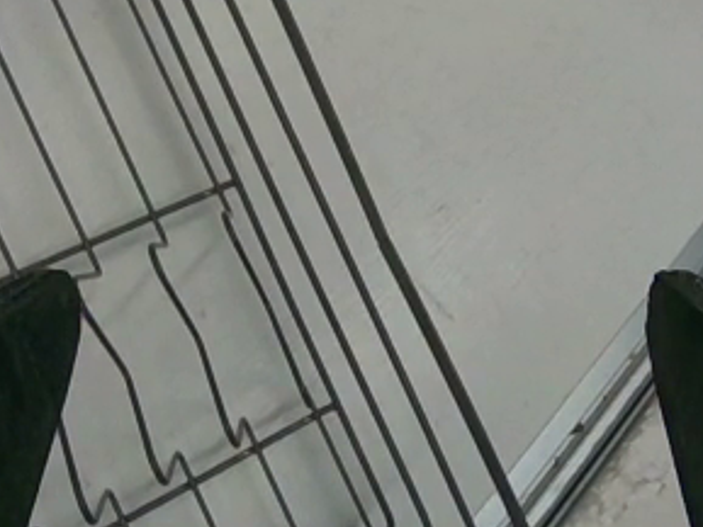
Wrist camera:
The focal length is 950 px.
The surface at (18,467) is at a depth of 13.4 centimeters.
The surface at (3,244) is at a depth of 40.3 centimeters.
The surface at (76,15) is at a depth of 42.5 centimeters.
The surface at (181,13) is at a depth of 44.2 centimeters.
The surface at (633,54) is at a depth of 52.5 centimeters.
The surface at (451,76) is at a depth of 48.5 centimeters.
